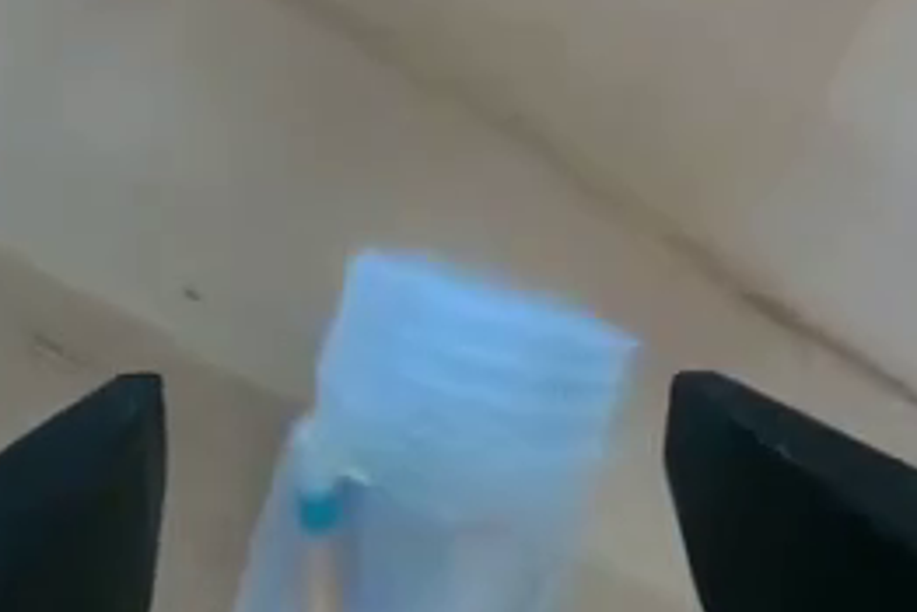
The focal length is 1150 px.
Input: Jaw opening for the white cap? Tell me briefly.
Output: A grasp on the white cap requires a jaw opening of about 1.5 in.
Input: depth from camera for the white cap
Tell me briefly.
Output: Relative to the camera, the white cap sits at a depth of 5.5 in.
